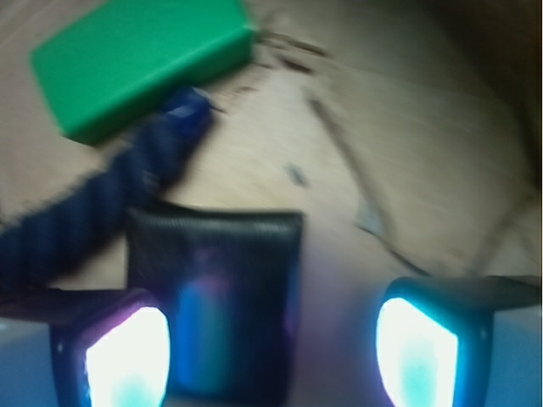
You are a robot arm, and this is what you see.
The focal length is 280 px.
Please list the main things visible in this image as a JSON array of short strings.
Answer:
["green block", "dark blue ridged or twisted object", "black square object", "two gripper fingers with bright glowing areas", "pale surface with dark thin marks or debris"]
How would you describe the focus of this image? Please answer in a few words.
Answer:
Blurry and out of focus.
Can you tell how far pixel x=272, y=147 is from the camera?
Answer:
The camera sees pixel x=272, y=147 at a depth of 0.086m.
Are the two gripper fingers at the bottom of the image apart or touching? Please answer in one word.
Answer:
Apart
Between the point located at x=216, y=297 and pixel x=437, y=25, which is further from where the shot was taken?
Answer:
In this photo, of pixel x=437, y=25 and the point located at x=216, y=297, the more distant one is pixel x=437, y=25.
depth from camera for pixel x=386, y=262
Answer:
Measured from the camera, pixel x=386, y=262 is 0.081m away.
